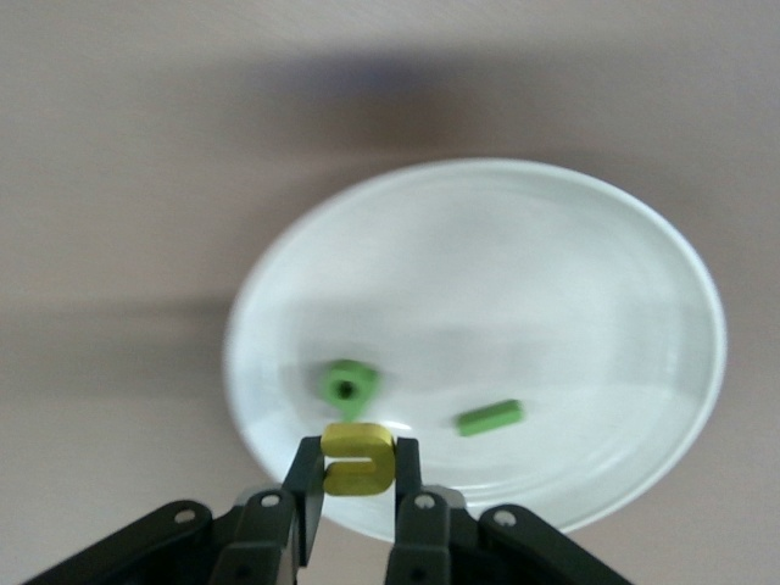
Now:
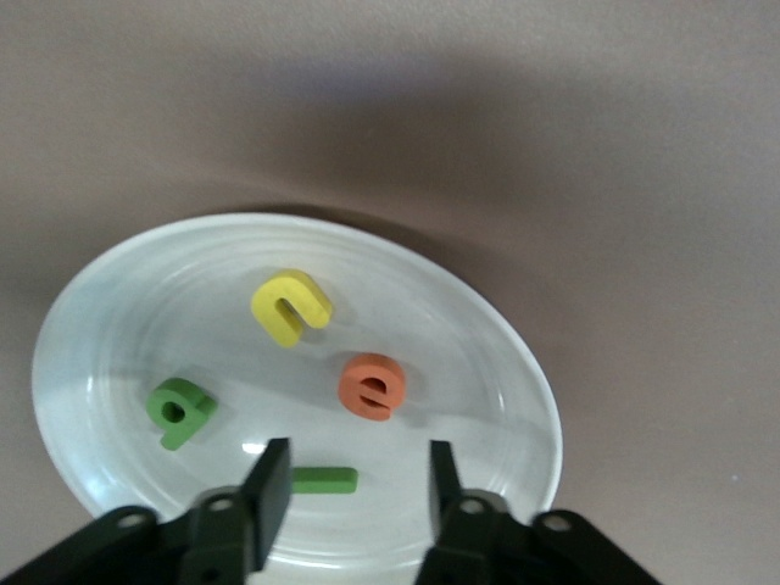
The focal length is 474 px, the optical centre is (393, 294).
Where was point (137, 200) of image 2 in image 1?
[273, 208]
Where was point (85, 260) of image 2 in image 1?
[240, 276]
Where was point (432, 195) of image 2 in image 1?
[535, 118]
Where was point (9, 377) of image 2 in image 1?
[195, 401]
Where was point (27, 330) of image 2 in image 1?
[202, 355]
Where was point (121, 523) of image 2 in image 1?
on the gripper
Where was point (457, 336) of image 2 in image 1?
[589, 243]
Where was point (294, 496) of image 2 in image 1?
[464, 440]
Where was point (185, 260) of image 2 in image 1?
[331, 245]
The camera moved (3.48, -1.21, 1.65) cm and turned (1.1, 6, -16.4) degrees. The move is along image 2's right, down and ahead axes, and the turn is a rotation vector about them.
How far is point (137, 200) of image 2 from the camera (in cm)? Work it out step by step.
In image 1: (273, 208)
Lens distortion: small
Without the rotation = (273, 208) rotated by (-1.1, -6, 16.4) degrees = (249, 177)
Shift in x = 249 - 137 = 112 px
Pixels from centre = 249 - 393 = -144 px
Depth = (focal length × move right - pixels from centre × move ahead) / shift = (474 × 3.48 - (-144) × 1.65) / 112 = (1649.52 - (-237.6)) / 112 = 1887.12 / 112 = 16.8 cm
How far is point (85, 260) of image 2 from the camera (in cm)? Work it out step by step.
In image 1: (240, 276)
Lens distortion: small
Without the rotation = (240, 276) rotated by (-1.1, -6, 16.4) degrees = (195, 233)
Shift in x = 195 - 85 = 110 px
Pixels from centre = 195 - 393 = -198 px
Depth = (focal length × move right - pixels from centre × move ahead) / shift = (474 × 3.48 - (-198) × 1.65) / 110 = (1649.52 - (-326.7)) / 110 = 1976.22 / 110 = 18.0 cm
